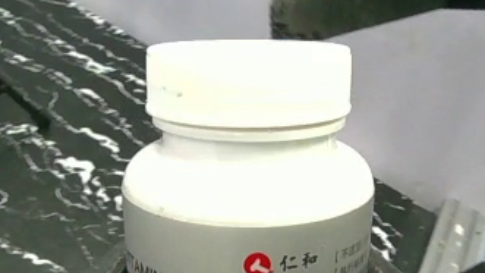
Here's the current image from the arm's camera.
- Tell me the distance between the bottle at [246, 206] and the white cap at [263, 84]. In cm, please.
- Just about 2 cm.
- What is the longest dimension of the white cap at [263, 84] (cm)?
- around 4 cm
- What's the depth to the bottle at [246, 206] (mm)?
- Approximately 95 mm.
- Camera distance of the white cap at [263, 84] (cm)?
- 9 cm, roughly.
